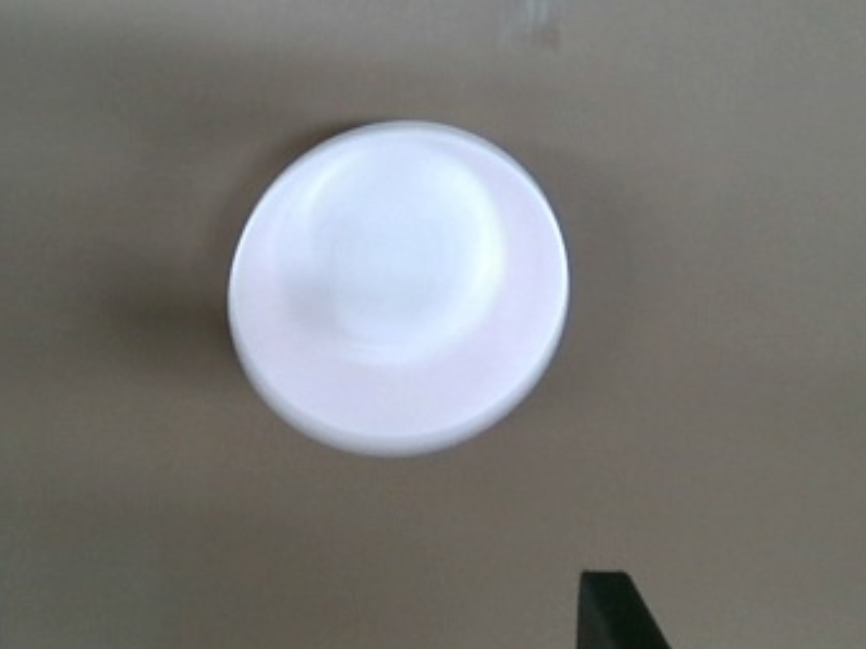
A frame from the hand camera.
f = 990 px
In the end effector's own frame, reaching the white bowl at 399,269 takes a move of 2.8 centimetres to the right, 2.1 centimetres up and 23.2 centimetres forward.
